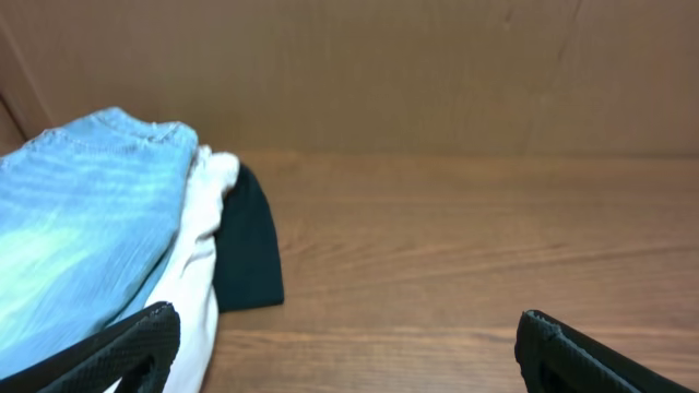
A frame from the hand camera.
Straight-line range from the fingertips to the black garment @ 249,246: 31cm.
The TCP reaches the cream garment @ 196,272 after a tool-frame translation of 14cm left, 13cm down and 18cm forward.
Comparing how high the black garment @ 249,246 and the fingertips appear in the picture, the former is higher.
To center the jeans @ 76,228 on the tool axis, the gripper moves 26cm left and 10cm down.
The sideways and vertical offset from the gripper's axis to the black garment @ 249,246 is 11cm left and 14cm down.
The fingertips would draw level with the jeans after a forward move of 22cm.
